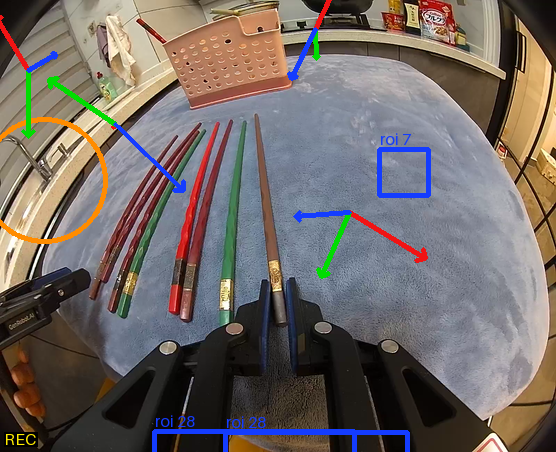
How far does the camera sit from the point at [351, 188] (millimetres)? 154 mm
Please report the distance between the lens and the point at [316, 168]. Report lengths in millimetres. 172 mm
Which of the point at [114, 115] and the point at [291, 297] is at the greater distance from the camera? the point at [114, 115]
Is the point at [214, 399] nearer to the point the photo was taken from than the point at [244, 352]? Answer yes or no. yes
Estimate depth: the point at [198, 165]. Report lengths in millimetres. 209 mm
